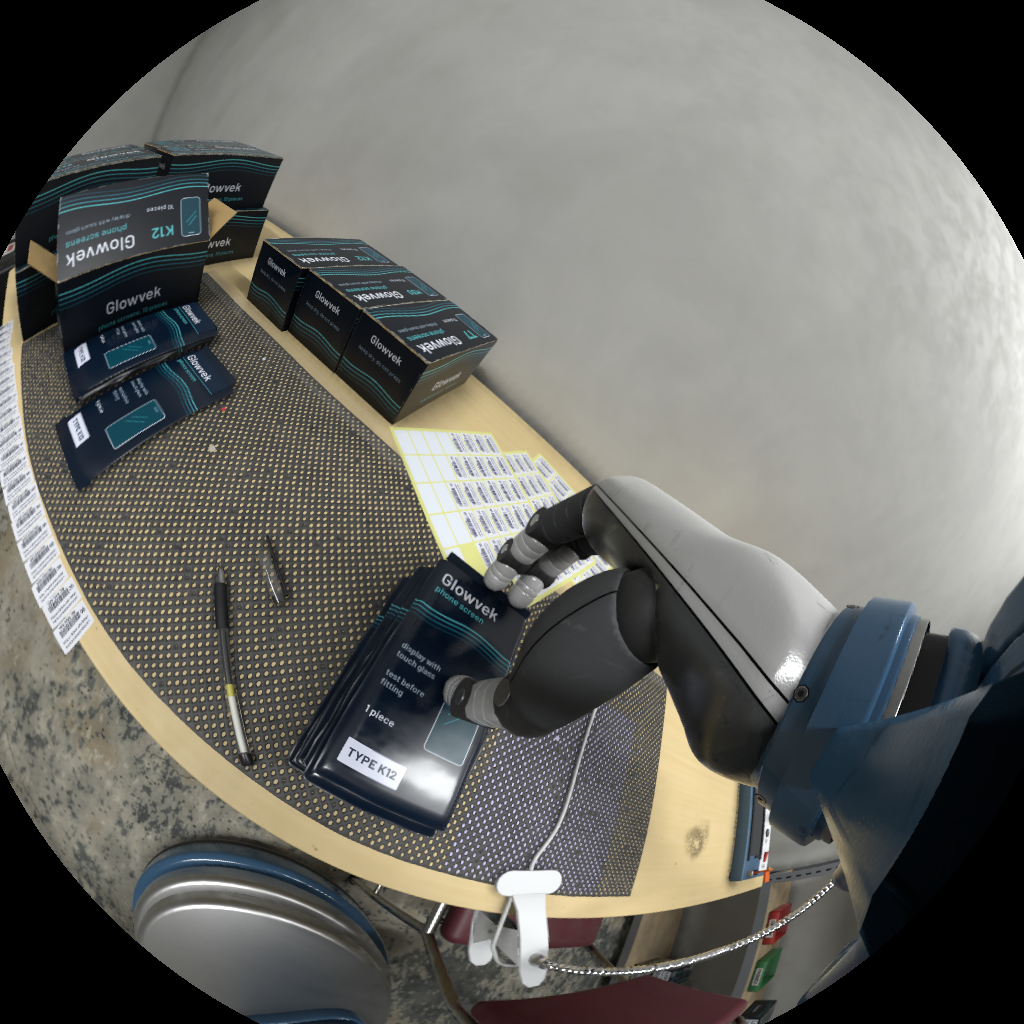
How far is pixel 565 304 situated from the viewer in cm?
46.0

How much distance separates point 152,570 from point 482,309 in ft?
1.834

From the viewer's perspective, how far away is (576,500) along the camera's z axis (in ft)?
0.612

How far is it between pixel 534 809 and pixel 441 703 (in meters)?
0.157

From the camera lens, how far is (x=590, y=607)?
101 mm

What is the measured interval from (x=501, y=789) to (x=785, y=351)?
0.663 m

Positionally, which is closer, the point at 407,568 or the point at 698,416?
the point at 407,568

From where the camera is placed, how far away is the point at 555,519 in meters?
0.202

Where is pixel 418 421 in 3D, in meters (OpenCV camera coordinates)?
(-0.117, -0.113, 0.409)

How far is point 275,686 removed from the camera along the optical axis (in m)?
0.172

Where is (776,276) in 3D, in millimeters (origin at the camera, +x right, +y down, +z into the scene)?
(391, -348, 315)

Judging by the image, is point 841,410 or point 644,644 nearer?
point 644,644

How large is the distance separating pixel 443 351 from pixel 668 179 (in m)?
0.428

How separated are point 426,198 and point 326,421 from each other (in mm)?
450

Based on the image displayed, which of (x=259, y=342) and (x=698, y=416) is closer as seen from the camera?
(x=259, y=342)

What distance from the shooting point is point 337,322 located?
317mm

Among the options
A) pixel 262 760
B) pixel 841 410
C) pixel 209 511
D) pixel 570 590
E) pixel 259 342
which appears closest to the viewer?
pixel 570 590

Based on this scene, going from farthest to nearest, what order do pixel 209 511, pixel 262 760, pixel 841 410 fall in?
pixel 841 410 > pixel 209 511 > pixel 262 760

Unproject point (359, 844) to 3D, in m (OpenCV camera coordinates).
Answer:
(-0.103, 0.225, 0.138)

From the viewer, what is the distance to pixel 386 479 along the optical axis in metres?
0.330

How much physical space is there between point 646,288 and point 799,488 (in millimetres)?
442

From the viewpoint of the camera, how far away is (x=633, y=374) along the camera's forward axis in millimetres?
490

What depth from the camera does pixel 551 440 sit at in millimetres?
603
